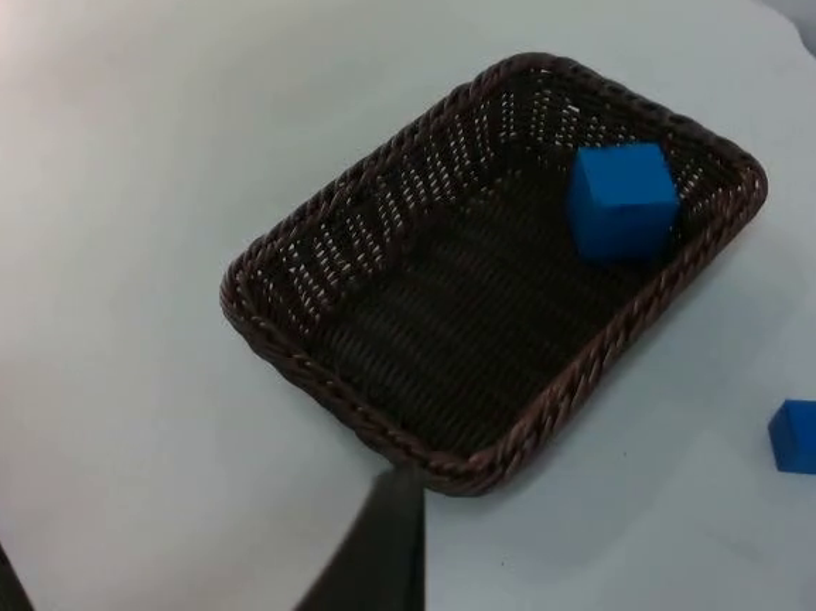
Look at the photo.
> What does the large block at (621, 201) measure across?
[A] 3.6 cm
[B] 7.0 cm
[B]
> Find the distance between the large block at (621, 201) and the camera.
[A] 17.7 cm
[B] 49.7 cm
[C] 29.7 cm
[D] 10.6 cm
[B]
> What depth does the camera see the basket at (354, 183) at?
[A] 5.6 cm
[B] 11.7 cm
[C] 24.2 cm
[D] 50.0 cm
[D]
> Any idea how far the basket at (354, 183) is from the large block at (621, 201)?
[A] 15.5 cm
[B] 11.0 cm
[A]
